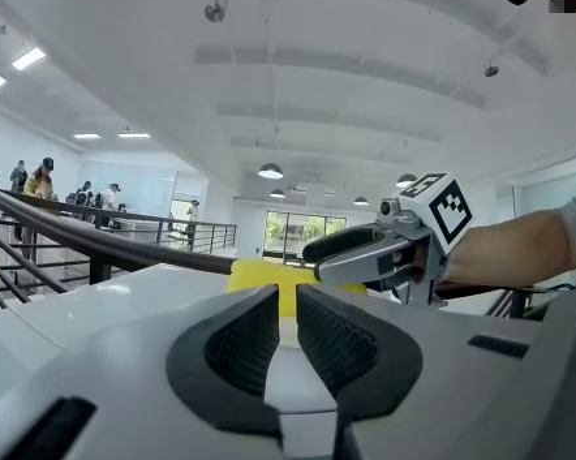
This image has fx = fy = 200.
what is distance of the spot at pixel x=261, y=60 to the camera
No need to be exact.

about 8 ft

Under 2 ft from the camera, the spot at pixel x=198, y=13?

no

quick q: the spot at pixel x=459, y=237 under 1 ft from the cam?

yes

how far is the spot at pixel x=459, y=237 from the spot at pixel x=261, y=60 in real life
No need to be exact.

about 11 ft

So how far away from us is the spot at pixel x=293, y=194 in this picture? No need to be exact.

about 21 ft

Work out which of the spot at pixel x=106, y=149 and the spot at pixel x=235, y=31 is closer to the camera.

the spot at pixel x=235, y=31

